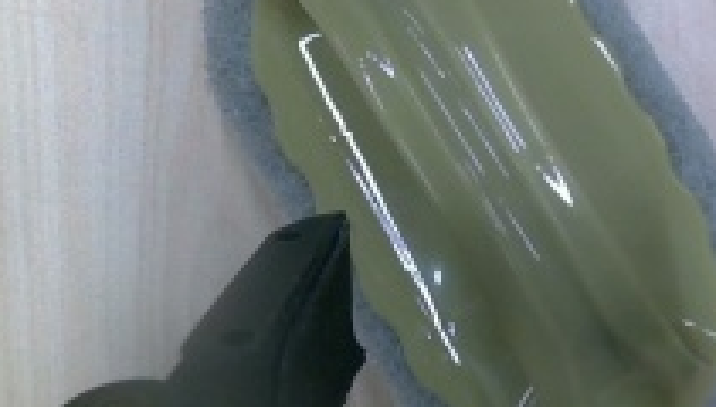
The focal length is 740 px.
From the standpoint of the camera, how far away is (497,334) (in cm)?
13.3

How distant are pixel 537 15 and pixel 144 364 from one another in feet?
0.391

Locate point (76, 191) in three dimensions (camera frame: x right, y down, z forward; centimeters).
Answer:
(-6.3, -0.3, 18.1)

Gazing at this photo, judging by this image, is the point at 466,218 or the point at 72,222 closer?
the point at 466,218

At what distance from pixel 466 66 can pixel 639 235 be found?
0.042 m

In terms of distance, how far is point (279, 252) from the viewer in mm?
93

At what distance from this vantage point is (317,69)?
13.7 cm

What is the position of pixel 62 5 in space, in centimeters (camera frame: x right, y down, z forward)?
(-6.5, -4.4, 18.0)

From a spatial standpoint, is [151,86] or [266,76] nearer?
[266,76]

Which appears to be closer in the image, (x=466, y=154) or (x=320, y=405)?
(x=320, y=405)

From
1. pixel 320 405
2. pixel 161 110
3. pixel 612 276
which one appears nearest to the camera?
pixel 320 405

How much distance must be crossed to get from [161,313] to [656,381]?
0.112 m

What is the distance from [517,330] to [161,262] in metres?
0.087

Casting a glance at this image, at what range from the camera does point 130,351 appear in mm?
181

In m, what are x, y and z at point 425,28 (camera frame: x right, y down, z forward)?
(0.012, -0.030, 0.129)

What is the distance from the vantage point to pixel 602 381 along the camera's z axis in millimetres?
125

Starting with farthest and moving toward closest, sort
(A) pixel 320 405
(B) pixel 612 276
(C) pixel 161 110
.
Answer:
(C) pixel 161 110, (B) pixel 612 276, (A) pixel 320 405

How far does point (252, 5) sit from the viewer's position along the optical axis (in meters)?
0.143

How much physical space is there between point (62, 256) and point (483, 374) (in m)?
0.103

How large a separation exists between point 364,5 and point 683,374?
0.282ft

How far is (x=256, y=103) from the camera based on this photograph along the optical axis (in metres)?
0.147

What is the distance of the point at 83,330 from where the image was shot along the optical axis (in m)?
0.182

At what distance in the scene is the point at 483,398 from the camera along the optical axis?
0.450ft
